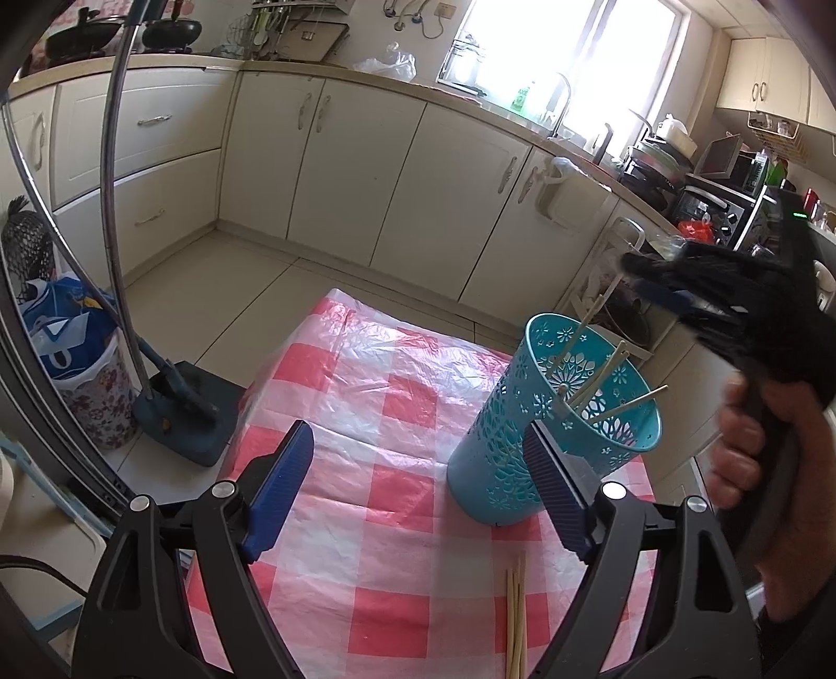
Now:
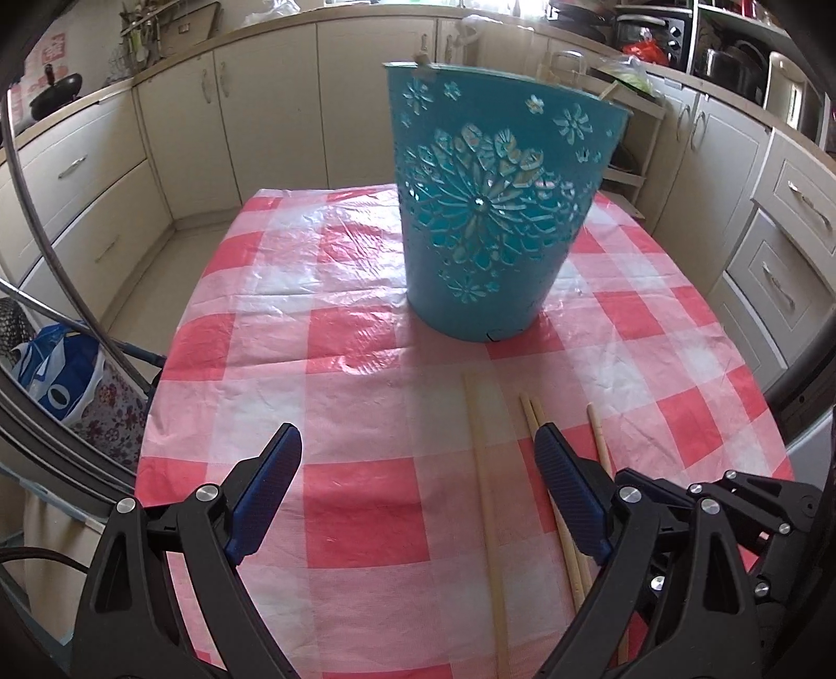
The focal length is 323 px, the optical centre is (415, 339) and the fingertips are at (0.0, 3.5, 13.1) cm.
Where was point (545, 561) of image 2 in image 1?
[491, 669]
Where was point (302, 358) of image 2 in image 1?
[363, 505]
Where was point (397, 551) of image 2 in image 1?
[407, 650]
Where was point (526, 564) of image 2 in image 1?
[480, 669]
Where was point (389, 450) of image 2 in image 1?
[415, 589]
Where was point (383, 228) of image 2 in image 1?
[439, 395]
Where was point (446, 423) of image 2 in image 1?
[454, 578]
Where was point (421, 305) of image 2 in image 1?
[457, 488]
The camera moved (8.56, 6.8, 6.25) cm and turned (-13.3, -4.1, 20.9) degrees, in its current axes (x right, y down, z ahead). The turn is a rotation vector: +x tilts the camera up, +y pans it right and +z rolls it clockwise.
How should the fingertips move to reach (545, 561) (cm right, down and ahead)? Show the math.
Same point in image 1: (491, 669)
Lens distortion: too large to triangulate
Depth ≈ 11.9 cm
Right of the camera ≈ 6.3 cm
Down from the camera ≈ 10.8 cm
From the fingertips = (right, down, depth) - fingertips = (6.3, 10.8, 11.9) - (0.0, 3.5, 13.1) = (6.3, 7.3, -1.2) cm
Between the fingers? no
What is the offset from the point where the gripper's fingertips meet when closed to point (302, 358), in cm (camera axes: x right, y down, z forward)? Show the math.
Same point in image 1: (363, 505)
Lens distortion: significant, but it mostly cancels in the depth
With the camera's turn undone = (363, 505) rotated by (13.3, 4.1, -20.9) degrees = (434, 423)
Shift in x = 434 - 302 = 132 px
Pixels from centre = 434 - 415 = 19 px
Depth = (focal length * move right - pixels from centre * move ahead) / shift = (323 * 8.56 - 19 * 6.25) / 132 = (2764.88 - 118.75) / 132 = 2646.13 / 132 = 20.0 cm
Right of the camera ≈ -7.3 cm
Down from the camera ≈ 1.2 cm
From the fingertips = (right, down, depth) - fingertips = (-7.3, 1.2, 20.0) - (0.0, 3.5, 13.1) = (-7.3, -2.3, 6.9) cm
Between the fingers? no
